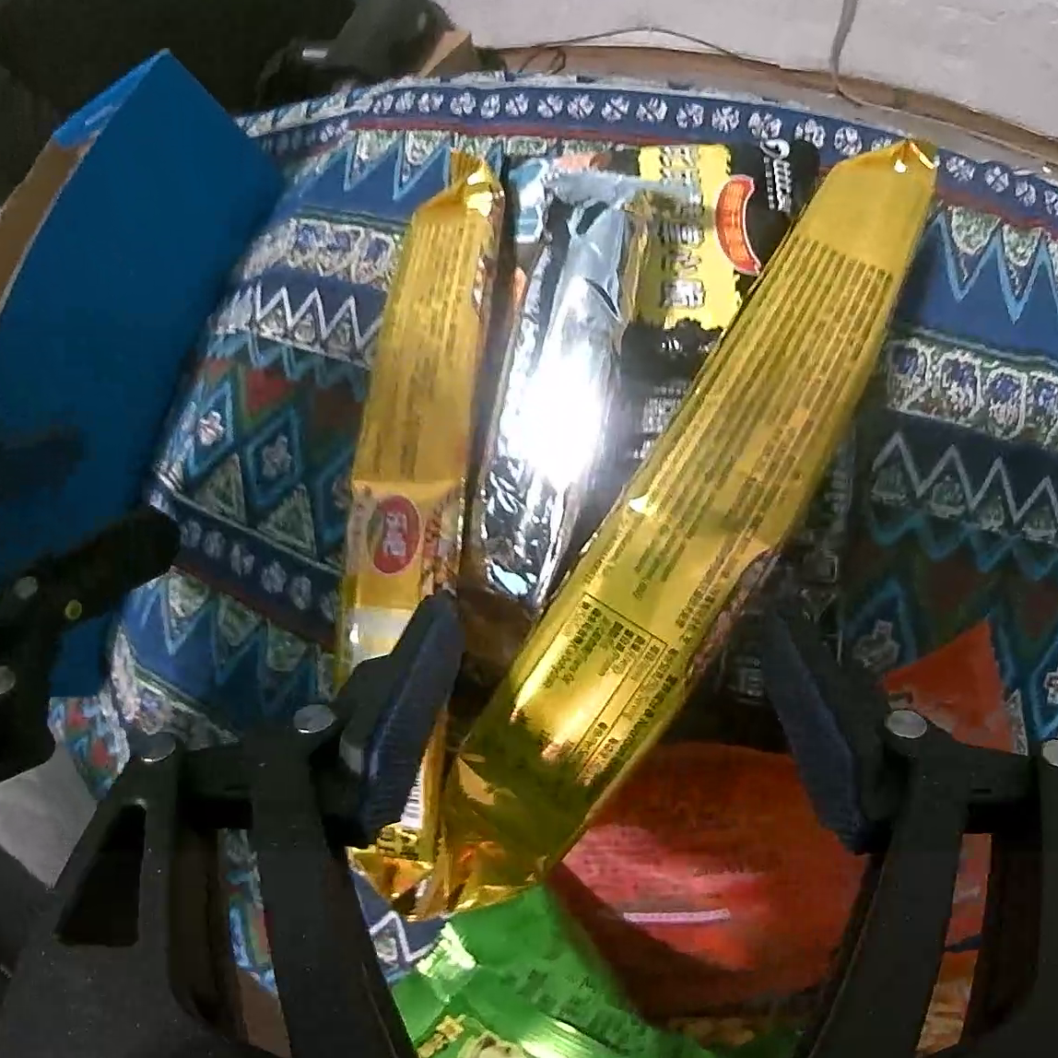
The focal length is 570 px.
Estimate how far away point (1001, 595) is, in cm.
14.4
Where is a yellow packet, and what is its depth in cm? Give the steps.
Position in the image: (720, 460)
Edges: (625, 485), (752, 566)
Size in the image = √((752 - 625)² + (566 - 485)²) = 151 px
Actual size ≈ 3.0 cm
Depth = focal length · actual size / size in the image = 570 · 3.0 / 151 = 11.3 cm
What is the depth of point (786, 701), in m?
0.090
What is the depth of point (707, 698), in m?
0.131
